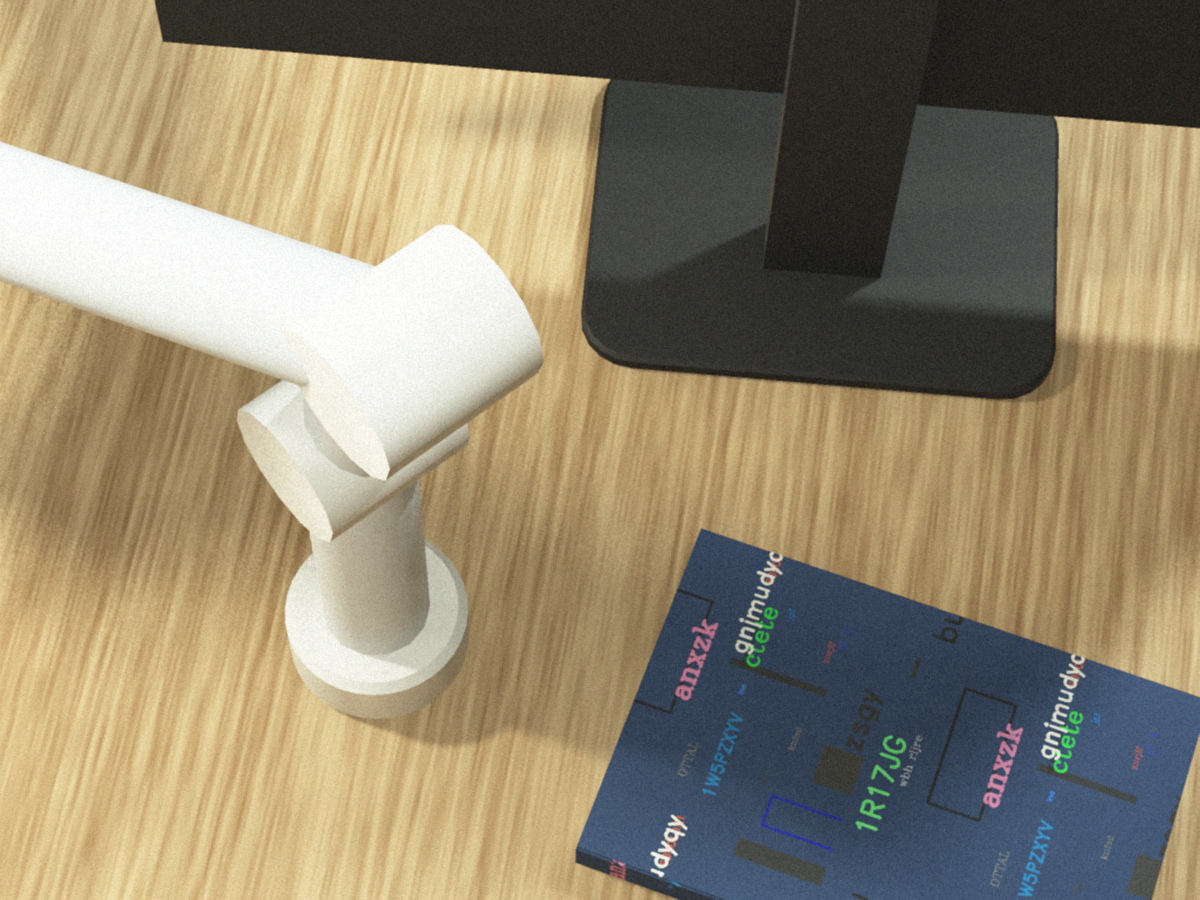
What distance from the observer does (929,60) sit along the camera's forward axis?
119.6cm

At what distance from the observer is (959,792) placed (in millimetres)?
1183

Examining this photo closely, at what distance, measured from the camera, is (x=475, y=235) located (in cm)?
132.5

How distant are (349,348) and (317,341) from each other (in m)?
0.011

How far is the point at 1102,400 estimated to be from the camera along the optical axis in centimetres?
129.1

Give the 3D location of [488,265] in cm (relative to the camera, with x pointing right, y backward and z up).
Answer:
(-3.6, -91.3, 6.0)

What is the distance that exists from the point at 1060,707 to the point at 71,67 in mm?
567

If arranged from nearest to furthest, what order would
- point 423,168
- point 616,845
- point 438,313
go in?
point 438,313, point 616,845, point 423,168

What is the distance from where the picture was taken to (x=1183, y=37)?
1.167 meters

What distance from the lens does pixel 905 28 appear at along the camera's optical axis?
44.64 inches

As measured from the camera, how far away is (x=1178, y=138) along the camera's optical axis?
1358 millimetres

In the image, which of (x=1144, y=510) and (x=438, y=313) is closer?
(x=438, y=313)

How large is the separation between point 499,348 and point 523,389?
1.226 ft

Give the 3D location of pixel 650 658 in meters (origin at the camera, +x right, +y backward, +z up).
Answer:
(0.022, -1.208, -0.090)

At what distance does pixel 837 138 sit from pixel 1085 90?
10.8 centimetres

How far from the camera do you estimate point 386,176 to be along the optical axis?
134.0 centimetres

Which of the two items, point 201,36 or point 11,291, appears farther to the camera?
point 11,291
